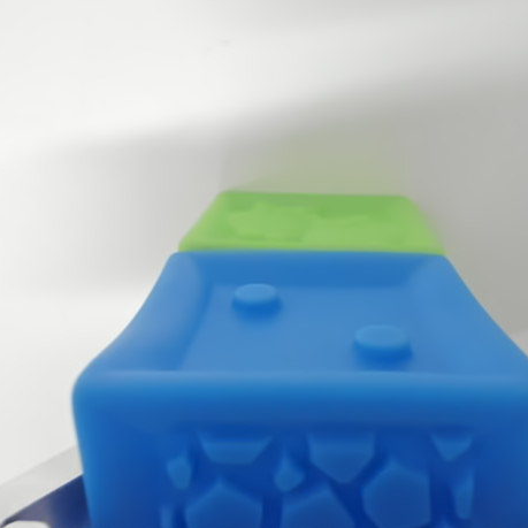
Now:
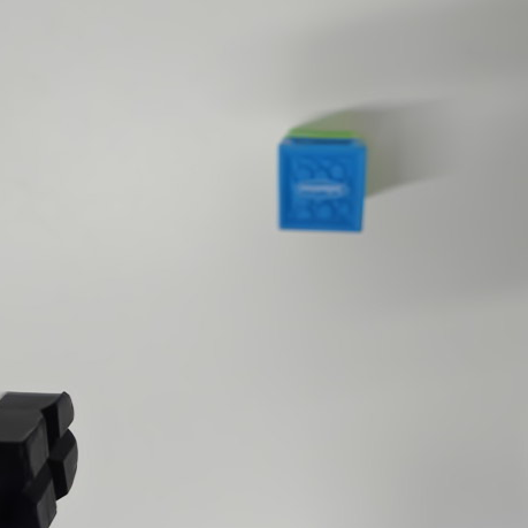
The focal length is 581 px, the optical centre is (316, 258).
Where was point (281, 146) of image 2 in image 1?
[81, 384]
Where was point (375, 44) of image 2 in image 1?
out of view
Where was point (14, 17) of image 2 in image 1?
out of view
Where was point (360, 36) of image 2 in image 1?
out of view
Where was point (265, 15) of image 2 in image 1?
out of view
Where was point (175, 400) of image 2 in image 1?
out of view
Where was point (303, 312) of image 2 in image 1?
out of view
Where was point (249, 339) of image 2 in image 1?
out of view
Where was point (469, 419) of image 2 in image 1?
out of view
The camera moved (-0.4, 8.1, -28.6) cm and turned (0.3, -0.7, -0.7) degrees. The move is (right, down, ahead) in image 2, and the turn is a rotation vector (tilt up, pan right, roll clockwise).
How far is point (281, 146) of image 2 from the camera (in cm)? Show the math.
In image 1: (81, 384)
Lens distortion: small
With the camera's turn undone = (81, 384) rotated by (-0.3, 0.7, 0.7) degrees = (87, 384)
Parallax in y = 384 − 146 = 238 px
Pixels from centre = 384 − 258 = 126 px
Depth = (focal length × move down − pixels from centre × move ahead) ÷ parallax = (581 × 8.1 − 126 × (-28.6)) ÷ 238 = (4706.1 − (-3603.6)) ÷ 238 = 8309.7 ÷ 238 = 34.9 cm
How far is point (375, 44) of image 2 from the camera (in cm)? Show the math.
In image 1: out of view, so can't triangulate
Depth ≈ 43.6 cm
